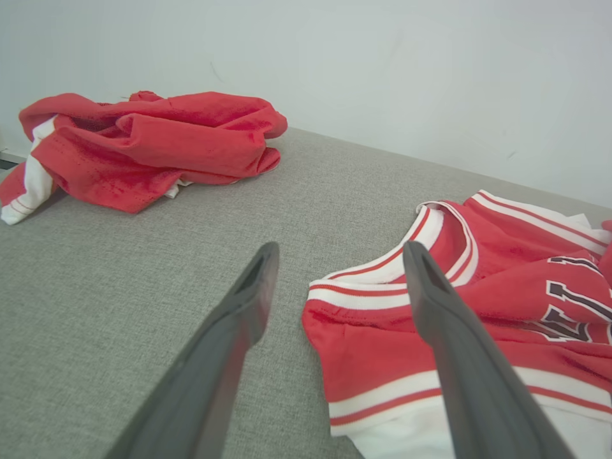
Question: What is the depth value of the jersey at (503, 255)? [centimetres] A rough figure will do. Say it as you would aloud.
Answer: Twenty-four centimetres

Question: What is the depth value of pixel (283, 356)? [centimetres] A rough figure will do. Say it as you would aloud.
Answer: Seventeen centimetres

Question: What is the depth value of pixel (63, 333)? [centimetres] A rough figure will do. Say it as you would aloud.
Answer: Eighteen centimetres

Question: What is the depth value of pixel (347, 230)? [centimetres] A rough figure will do. Say it as you would aloud.
Answer: Twenty-six centimetres

Question: What is the depth value of pixel (409, 209)? [centimetres] A rough figure will do. Say it as you would aloud.
Answer: Thirty centimetres

Question: What is the depth value of pixel (22, 168)? [centimetres] A rough figure will do. Say it as you would aloud.
Answer: Twenty-seven centimetres

Question: How much distance lies between pixel (22, 168) and the jersey at (503, 255), point to point? [centimetres] A rough figure will do. Say it as you would aloud.
Answer: Forty centimetres

Question: Given 8 centimetres, is pixel (8, 287) nearer the camera than that? Answer yes or no.
Answer: No

